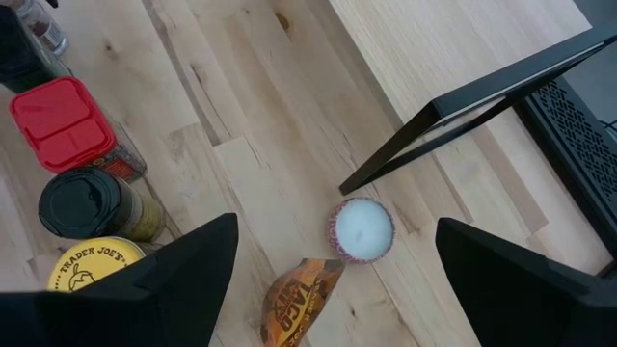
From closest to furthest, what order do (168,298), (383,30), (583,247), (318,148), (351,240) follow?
(168,298) < (383,30) < (351,240) < (318,148) < (583,247)

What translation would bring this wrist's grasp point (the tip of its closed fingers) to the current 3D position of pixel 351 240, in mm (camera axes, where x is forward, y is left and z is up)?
(172, -26, -40)

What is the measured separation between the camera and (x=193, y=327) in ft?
0.246

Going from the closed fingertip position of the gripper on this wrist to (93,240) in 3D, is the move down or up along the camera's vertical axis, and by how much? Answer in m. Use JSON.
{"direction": "down", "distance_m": 0.019}

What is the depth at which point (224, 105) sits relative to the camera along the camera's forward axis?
1.073 ft

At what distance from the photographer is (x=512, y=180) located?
0.371 metres

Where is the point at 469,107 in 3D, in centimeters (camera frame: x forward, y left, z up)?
(16.7, -8.6, 3.7)

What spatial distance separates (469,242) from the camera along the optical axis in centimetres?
8.8

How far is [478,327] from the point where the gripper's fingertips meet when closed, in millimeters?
49

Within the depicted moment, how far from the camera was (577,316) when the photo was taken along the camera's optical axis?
0.189 feet

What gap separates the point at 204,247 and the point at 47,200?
16.2cm

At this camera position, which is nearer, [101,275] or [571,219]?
[101,275]

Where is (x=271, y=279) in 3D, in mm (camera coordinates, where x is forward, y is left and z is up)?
(292, 36, -97)

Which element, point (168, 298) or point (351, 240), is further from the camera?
point (351, 240)

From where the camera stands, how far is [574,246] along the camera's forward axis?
363 mm

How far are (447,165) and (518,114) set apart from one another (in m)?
0.134

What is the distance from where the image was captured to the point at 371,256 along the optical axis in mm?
282

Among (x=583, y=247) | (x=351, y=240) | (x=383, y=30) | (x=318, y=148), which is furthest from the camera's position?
(x=583, y=247)

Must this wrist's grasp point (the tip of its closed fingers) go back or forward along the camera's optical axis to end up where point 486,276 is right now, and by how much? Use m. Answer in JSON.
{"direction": "back", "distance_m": 0.028}

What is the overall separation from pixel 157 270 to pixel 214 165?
25.4cm

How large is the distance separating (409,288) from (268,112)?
23.3cm

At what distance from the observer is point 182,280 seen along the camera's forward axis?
0.226ft

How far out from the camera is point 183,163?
0.304 metres

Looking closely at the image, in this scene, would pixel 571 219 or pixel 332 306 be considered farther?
pixel 571 219

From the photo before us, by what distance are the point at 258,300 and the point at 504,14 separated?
1.013 ft

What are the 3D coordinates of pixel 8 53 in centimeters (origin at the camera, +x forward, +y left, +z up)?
(22.0, 21.4, 8.6)

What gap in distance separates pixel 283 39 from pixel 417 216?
0.251 m
